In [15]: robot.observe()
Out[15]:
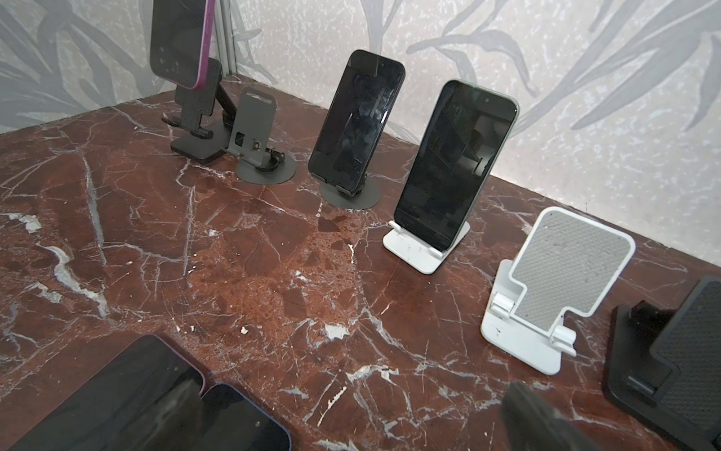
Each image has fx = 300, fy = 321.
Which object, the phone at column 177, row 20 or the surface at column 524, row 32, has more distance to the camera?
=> surface at column 524, row 32
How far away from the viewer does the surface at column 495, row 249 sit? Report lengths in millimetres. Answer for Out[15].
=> 374
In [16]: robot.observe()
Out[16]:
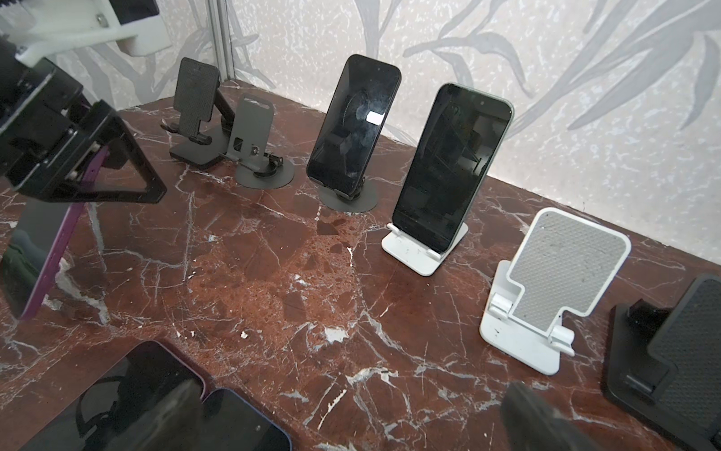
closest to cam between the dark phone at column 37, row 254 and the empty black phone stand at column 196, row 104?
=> dark phone
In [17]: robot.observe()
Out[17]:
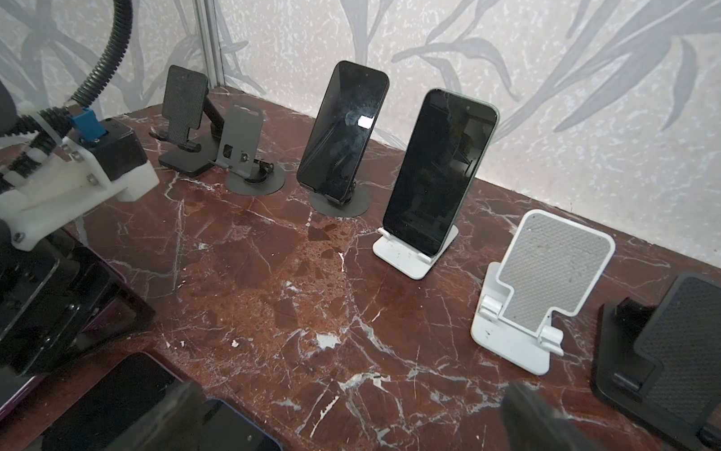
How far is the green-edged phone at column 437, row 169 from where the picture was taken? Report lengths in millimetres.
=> 299
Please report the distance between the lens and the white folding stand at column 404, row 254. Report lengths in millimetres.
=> 343
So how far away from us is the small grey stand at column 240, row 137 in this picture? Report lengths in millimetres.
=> 378
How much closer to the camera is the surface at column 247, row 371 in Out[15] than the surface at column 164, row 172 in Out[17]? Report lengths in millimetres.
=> 188
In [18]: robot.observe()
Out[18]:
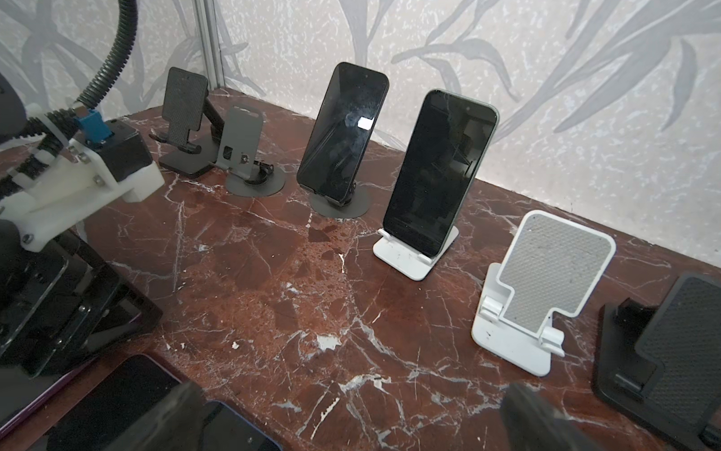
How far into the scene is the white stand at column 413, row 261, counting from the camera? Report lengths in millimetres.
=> 338
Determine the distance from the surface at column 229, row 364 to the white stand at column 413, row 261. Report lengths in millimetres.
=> 201
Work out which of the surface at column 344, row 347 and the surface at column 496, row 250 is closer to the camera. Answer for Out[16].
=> surface at column 344, row 347
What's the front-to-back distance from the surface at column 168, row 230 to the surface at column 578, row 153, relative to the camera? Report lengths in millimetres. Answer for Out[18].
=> 121
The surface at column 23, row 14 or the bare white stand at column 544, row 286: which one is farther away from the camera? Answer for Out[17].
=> surface at column 23, row 14
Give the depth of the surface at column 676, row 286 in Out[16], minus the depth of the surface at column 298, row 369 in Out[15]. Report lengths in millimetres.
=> 131
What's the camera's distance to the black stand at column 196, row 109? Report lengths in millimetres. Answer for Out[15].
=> 405
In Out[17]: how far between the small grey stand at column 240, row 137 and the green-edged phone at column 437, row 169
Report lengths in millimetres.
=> 246
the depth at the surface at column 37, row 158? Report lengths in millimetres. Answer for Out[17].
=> 172
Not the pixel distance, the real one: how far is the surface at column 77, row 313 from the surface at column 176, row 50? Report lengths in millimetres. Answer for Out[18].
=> 660
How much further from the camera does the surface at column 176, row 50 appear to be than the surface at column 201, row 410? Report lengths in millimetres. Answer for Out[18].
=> 553
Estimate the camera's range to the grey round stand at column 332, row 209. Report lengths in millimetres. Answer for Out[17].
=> 401
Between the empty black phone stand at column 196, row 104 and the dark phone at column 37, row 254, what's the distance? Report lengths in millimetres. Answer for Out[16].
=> 263
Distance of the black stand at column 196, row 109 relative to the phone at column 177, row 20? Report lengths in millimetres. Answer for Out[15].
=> 174
